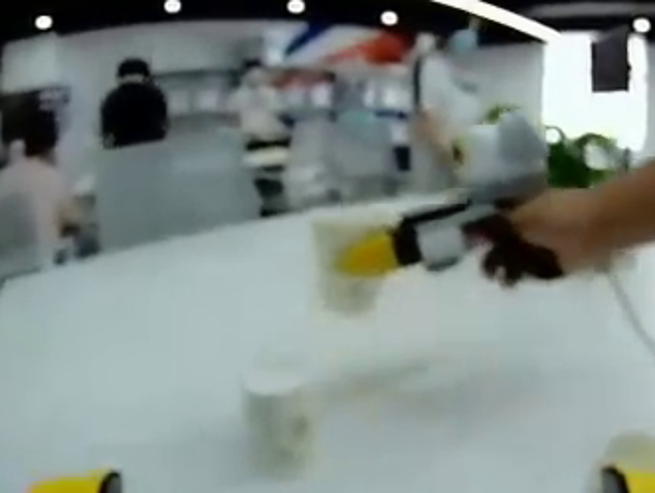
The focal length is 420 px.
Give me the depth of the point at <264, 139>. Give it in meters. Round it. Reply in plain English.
The camera sees the point at <264, 139> at a depth of 4.0 m.

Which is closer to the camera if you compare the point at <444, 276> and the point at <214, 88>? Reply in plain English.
Comparing how far the point at <444, 276> and the point at <214, 88> are from the camera, the nearer is the point at <444, 276>.

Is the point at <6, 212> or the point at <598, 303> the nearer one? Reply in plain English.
Of the point at <6, 212> and the point at <598, 303>, the camera is closer to the point at <598, 303>.

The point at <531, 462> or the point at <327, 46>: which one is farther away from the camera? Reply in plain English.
Looking at the point at <531, 462> and the point at <327, 46>, the one further back is the point at <327, 46>.

